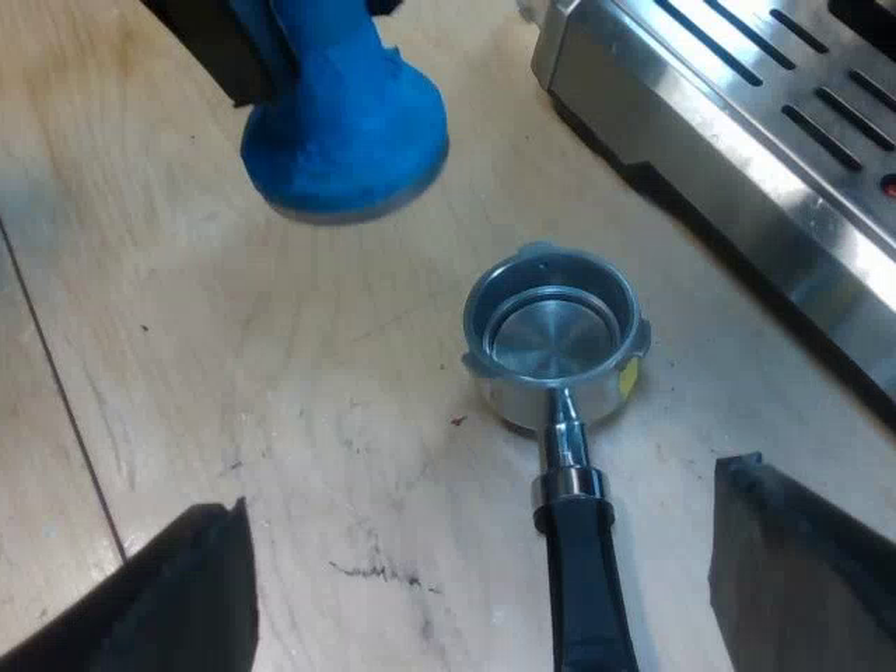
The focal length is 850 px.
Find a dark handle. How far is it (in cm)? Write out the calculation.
Location: (592, 640)
Endpoints: (550, 591), (618, 582)
Span in the image = sqrt((618 - 550)^2 + (591 - 582)^2) = 69 px
Real span ≈ 2.0 cm
Distance from the camera = focal length * real span / span in the image = 850 * 2.0 / 69 = 24.6 cm
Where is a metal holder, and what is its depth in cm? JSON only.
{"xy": [555, 328], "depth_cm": 30.6}
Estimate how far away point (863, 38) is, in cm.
32.0
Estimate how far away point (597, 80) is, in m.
0.345
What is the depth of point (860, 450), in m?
0.296
